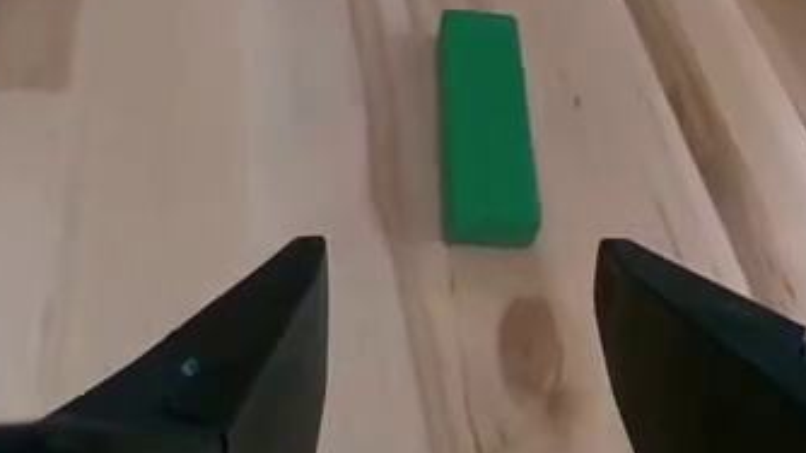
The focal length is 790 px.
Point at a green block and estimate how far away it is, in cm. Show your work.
Position in the image: (486, 160)
Opposite edges: (438, 131), (530, 126)
Apparent size = √((530 − 438)² + (131 − 126)²) = 92 px
Physical size ≈ 2.5 cm
Distance from the camera = focal length × physical size / apparent size = 790 × 2.5 / 92 = 21.5 cm
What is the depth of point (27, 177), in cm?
20.3
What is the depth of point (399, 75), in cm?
24.2
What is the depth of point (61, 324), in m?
0.181
